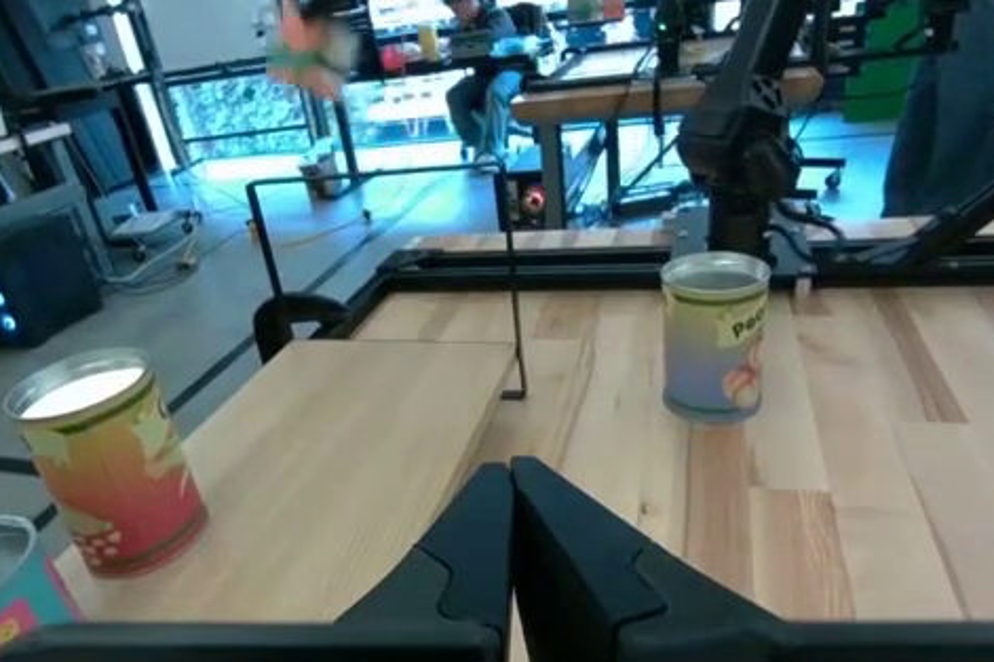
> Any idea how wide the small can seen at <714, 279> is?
5.9 centimetres, roughly.
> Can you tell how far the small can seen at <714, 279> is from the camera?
Looks like 45.9 centimetres.
